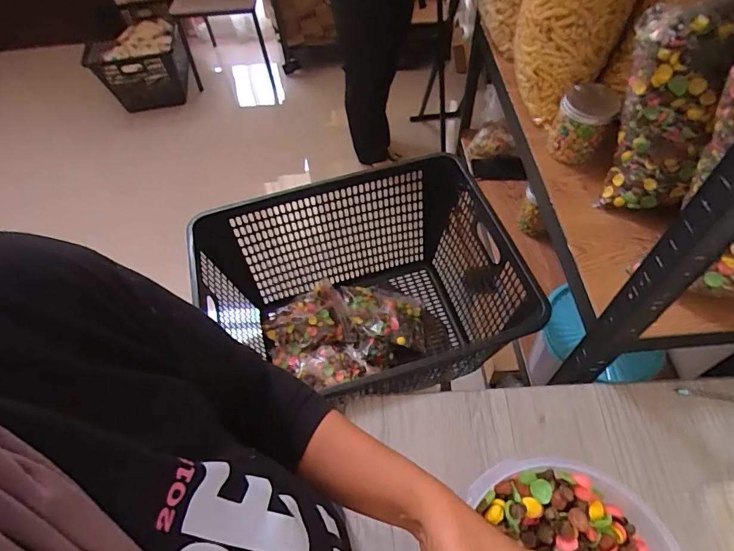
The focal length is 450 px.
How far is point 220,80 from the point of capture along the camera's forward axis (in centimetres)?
254.1

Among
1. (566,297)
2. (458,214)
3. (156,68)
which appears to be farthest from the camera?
(156,68)

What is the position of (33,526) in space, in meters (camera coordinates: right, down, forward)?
(-0.118, 0.088, 0.158)

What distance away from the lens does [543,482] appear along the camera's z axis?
45.4 centimetres

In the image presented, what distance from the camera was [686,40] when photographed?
21.97 inches

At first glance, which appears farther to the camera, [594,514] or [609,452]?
[609,452]

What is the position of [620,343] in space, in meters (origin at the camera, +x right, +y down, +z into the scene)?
(0.359, 0.097, 0.633)

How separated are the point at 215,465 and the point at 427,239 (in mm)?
899

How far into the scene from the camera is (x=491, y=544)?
0.31 metres

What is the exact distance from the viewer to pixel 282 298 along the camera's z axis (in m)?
1.08

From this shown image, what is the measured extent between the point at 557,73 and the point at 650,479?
665mm

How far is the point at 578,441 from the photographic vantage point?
63.6 cm

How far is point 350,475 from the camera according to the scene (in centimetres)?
36.9

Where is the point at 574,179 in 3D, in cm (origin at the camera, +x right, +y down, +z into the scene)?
(36.8, -17.1, 79.5)

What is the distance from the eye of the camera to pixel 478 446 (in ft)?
2.12

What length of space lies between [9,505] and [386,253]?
97.2 cm

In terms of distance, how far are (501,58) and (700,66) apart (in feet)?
1.73

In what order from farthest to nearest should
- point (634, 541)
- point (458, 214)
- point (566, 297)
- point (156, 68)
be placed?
point (156, 68), point (458, 214), point (566, 297), point (634, 541)

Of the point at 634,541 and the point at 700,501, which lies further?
the point at 700,501

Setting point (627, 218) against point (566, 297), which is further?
point (566, 297)

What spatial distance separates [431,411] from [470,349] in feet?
0.37

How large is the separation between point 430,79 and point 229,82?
1.22 meters

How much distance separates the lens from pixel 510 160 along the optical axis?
131.1 centimetres
